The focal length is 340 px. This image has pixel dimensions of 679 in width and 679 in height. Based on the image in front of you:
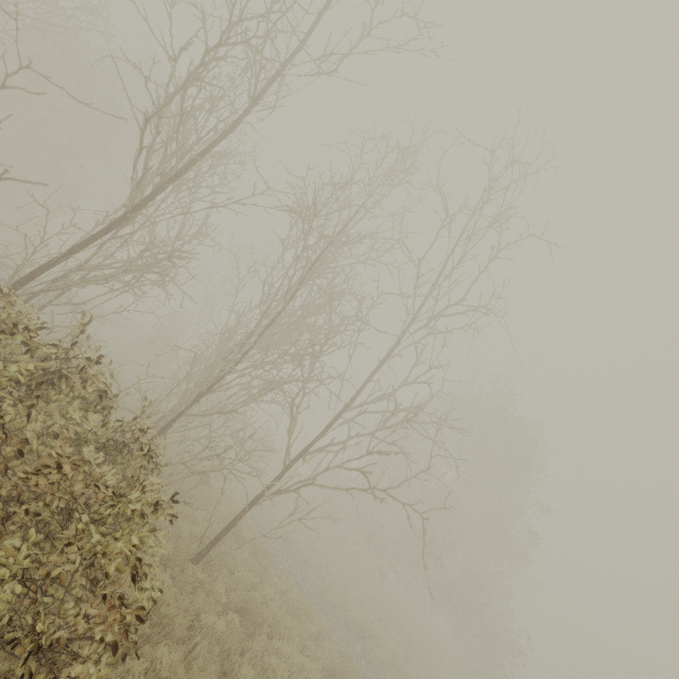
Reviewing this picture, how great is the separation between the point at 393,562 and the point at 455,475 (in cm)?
1027

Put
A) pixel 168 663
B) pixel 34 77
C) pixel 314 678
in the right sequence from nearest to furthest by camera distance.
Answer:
1. pixel 168 663
2. pixel 314 678
3. pixel 34 77

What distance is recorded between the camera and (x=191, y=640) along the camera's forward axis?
7.23 metres

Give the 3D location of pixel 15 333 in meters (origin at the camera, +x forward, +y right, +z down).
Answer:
(4.40, -4.20, -0.08)

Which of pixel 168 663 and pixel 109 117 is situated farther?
pixel 109 117

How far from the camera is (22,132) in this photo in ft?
70.5

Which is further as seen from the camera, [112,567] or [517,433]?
[517,433]

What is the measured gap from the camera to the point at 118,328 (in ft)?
76.5

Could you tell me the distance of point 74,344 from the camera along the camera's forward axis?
500 centimetres

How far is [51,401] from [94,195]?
96.4 ft

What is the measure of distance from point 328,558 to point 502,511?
14.7 meters

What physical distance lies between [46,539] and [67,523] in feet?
0.93

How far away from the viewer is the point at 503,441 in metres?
26.8

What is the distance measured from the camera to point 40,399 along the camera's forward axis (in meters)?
5.34

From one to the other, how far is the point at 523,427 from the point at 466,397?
15.4 feet

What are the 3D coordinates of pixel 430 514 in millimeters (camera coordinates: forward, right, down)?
(24000, 6412, 12337)

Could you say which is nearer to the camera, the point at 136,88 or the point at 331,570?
the point at 331,570

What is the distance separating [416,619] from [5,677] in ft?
93.6

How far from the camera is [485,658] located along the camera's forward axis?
23.0 metres

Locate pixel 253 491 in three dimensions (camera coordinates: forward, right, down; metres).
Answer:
(20.12, -5.13, 9.02)

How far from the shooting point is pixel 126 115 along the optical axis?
76.8 feet

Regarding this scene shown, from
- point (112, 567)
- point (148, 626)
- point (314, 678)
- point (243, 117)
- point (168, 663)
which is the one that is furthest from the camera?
point (314, 678)

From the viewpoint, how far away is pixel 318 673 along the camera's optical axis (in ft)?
30.8
